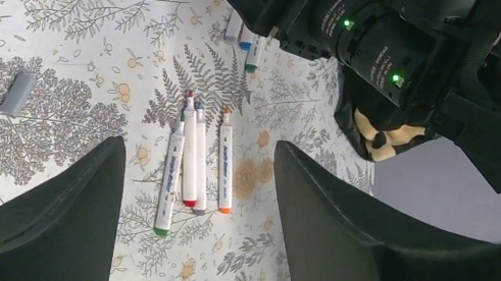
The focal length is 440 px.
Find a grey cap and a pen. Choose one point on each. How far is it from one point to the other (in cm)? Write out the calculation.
Grey cap: at (12, 105), depth ≈ 29.8 cm
Pen: at (178, 138), depth ≈ 40.8 cm
Gap in the image plane ≈ 11.1 cm
Depth gap = 40.8 − 29.8 = 11.0 cm
Total distance = √(gap in the image plane² + depth gap²) = √(11.1² + 11.0²) = 15.6 cm
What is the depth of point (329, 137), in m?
0.642
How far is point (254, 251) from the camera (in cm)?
51.1
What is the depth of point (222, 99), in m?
0.468
